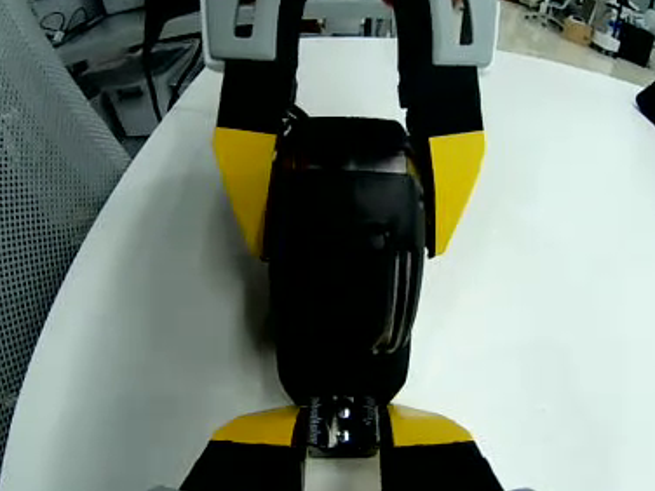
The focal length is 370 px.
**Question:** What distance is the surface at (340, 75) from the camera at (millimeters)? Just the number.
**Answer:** 334

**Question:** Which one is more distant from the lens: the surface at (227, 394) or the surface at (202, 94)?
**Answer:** surface at (202, 94)

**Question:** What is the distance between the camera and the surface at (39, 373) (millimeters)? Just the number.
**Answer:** 134

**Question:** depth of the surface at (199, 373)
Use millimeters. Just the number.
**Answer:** 142

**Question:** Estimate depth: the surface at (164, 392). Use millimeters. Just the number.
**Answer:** 135

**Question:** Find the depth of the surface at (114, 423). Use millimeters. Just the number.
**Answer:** 123

